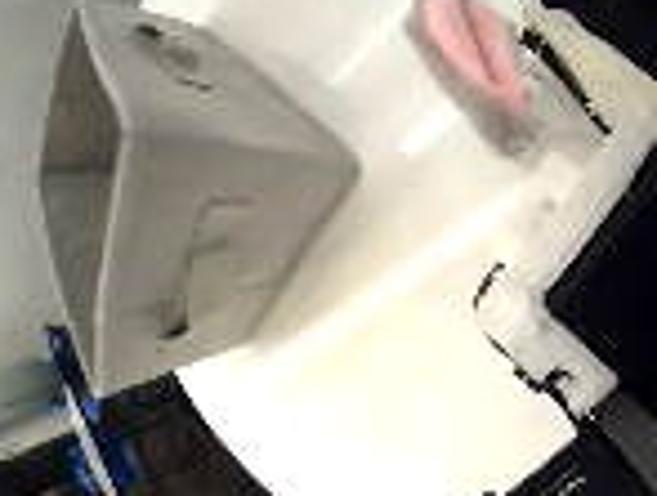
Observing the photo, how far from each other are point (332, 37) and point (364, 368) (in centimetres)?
26.3

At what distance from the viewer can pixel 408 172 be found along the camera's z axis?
8.66 inches

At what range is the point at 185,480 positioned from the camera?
256.2cm

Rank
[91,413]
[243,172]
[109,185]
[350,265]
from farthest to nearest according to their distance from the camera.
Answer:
[91,413] → [109,185] → [350,265] → [243,172]

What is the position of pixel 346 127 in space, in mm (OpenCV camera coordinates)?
(12, -90, 251)

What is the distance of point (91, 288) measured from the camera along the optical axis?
0.994 feet

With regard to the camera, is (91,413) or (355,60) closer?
(355,60)

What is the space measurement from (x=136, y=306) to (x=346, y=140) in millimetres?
180

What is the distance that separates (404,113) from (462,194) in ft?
0.22

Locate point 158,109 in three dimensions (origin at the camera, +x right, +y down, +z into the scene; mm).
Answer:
(-78, -66, 146)

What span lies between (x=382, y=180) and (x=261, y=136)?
8.9 cm

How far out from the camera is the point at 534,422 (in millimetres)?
167

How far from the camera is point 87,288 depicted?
0.986 feet

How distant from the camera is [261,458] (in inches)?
14.04

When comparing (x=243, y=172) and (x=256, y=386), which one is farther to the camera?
(x=256, y=386)

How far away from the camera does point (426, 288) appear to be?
21.5 centimetres

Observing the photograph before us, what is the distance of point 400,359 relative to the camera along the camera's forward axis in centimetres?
23.0

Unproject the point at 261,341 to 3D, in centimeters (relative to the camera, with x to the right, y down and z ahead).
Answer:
(-6.9, 9.2, 33.0)

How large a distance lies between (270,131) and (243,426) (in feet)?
1.12

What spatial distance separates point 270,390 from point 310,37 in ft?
1.09

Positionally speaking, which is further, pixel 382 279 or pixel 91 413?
pixel 91 413

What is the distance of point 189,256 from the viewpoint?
0.19 metres

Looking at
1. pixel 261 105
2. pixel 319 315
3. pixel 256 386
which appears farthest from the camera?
pixel 256 386
